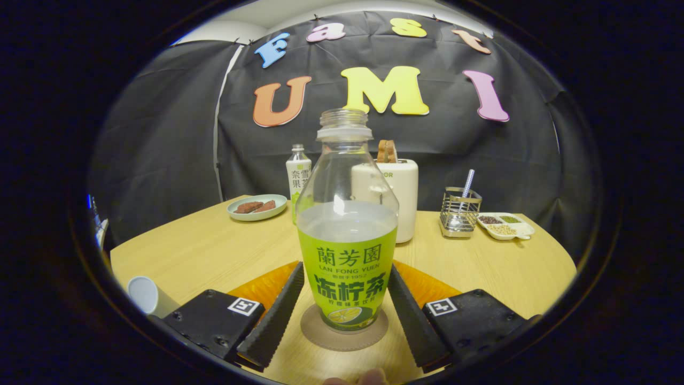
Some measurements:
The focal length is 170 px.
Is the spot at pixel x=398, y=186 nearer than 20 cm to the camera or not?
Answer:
nope
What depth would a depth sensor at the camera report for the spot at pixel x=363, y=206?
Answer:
about 9.8 cm
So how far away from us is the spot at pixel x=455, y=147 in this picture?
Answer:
about 47.1 cm
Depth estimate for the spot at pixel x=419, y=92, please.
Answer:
about 45.7 cm
